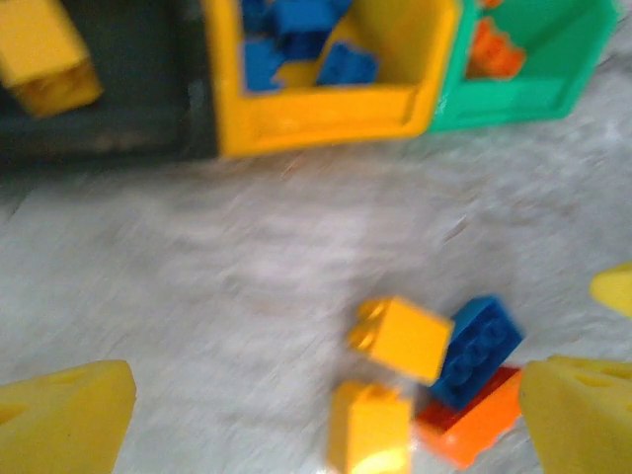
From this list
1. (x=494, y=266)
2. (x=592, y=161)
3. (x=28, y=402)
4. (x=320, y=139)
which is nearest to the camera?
(x=28, y=402)

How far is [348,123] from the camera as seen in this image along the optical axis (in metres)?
0.207

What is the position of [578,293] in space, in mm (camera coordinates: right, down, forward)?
(186, 41, 278)

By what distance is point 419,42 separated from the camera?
0.207 m

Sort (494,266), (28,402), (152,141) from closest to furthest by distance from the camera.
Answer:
(28,402) → (152,141) → (494,266)

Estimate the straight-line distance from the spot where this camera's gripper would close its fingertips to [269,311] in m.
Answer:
0.121

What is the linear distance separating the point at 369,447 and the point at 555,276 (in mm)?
187

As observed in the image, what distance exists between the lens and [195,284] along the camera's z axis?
0.661 ft

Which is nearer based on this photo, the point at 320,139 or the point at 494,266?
the point at 320,139

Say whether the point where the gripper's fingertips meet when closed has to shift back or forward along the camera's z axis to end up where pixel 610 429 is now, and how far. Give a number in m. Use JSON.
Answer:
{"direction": "back", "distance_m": 0.028}

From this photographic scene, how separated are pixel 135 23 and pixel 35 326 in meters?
0.170

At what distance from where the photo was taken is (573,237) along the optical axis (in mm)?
288

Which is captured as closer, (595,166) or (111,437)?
(111,437)

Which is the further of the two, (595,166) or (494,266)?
(595,166)

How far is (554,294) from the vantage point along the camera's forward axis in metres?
0.271

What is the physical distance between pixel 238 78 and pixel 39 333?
14.7 centimetres

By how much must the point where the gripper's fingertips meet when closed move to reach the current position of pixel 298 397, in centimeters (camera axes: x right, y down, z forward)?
(-1.3, 5.0, 11.2)

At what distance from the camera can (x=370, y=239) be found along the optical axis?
237mm

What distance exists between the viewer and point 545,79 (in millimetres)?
247

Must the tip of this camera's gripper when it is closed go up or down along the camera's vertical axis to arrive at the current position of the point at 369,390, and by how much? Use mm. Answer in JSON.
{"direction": "down", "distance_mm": 41}

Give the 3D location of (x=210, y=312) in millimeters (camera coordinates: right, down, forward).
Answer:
(-57, 39, 201)

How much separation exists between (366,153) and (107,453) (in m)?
0.208

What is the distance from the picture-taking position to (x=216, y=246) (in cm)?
20.9

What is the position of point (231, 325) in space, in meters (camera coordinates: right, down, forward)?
(-0.047, 0.046, 0.203)

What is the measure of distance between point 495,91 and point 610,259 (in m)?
0.170

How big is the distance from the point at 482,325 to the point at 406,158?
115 mm

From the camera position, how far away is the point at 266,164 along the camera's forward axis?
22.7 centimetres
